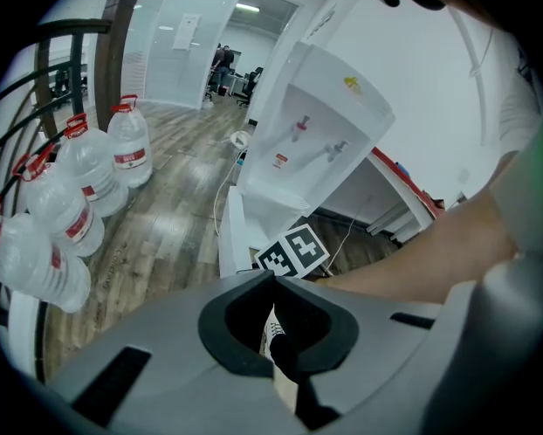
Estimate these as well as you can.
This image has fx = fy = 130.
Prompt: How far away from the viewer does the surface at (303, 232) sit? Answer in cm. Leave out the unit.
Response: 20.4

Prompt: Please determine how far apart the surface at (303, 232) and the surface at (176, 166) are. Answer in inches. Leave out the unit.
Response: 45.0

